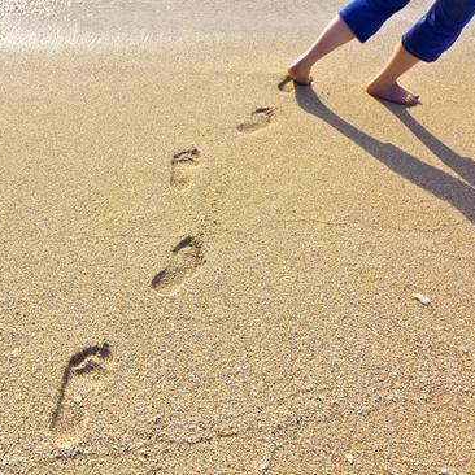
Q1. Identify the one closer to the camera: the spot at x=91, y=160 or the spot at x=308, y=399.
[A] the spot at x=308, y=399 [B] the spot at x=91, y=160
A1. A

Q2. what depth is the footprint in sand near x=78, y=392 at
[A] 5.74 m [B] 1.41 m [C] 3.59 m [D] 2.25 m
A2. B

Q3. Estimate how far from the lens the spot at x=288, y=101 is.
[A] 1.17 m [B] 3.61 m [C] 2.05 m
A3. C

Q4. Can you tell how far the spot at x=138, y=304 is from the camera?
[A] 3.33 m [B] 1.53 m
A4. B

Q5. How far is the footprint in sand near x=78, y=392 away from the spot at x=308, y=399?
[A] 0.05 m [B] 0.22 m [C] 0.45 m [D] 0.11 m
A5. C

